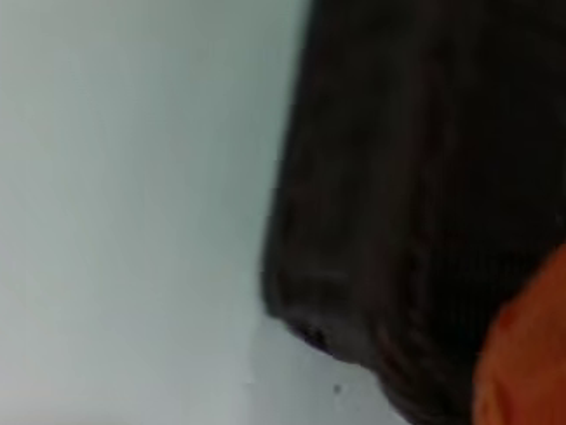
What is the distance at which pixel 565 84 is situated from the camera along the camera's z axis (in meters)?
0.45

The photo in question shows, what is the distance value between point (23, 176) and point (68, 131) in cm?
2.0

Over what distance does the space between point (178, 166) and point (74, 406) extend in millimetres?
81

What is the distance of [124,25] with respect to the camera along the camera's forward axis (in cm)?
34.8

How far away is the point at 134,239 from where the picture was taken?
0.35m

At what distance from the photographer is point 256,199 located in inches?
14.48

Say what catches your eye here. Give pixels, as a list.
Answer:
- brown basket (528, 28)

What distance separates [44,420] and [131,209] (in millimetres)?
68

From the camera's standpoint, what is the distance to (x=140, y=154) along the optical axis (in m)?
0.35

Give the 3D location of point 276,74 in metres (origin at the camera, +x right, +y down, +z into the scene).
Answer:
(-0.003, -0.049, 0.374)

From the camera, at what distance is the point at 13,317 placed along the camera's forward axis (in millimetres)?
328

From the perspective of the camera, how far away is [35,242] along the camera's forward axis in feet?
1.09

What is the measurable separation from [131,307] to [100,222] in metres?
0.03

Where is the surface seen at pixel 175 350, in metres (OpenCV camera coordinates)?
(-0.034, 0.045, 0.353)

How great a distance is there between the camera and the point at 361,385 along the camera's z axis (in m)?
0.39
